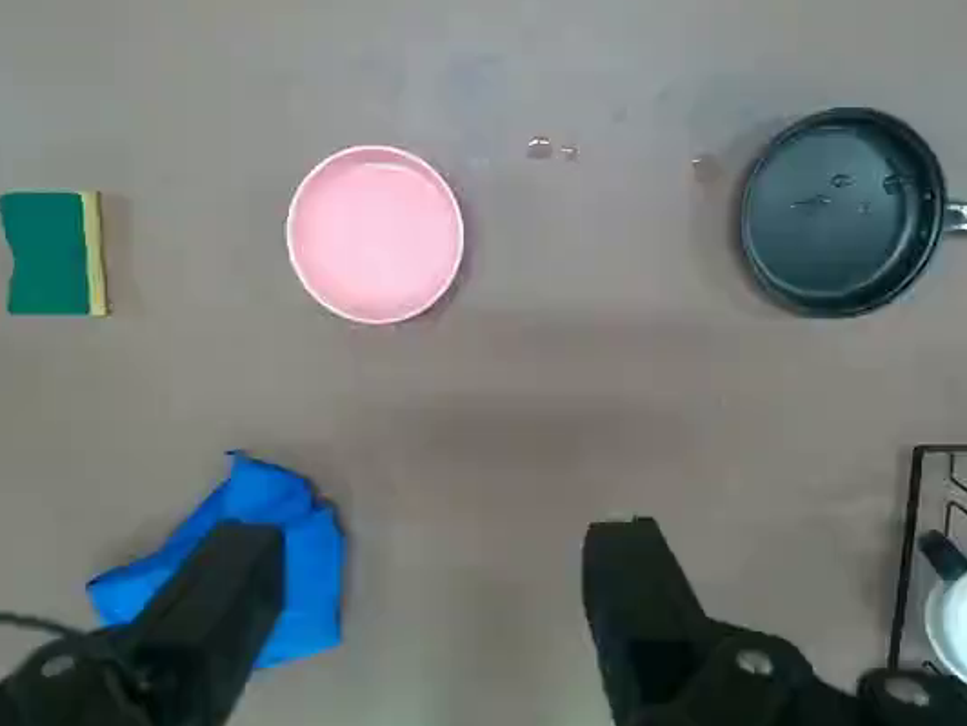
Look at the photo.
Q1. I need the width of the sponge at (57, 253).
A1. 0.075 m

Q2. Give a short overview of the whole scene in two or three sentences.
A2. The camera looks down on a plain surface with a few household items set well apart and some drops of water between them. Two dark gripper fingers reach in from the bottom edge. Part of a black wire rack shows at the right.

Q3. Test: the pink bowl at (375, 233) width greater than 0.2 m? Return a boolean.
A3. false

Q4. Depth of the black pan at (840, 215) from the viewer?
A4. 0.573 m

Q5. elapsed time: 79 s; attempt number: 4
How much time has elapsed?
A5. 79 s

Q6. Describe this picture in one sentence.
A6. A robot's dark gripper is held over a grey-brown surface with kitchen and cleaning items spread out on it.

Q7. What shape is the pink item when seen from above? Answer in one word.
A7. Round

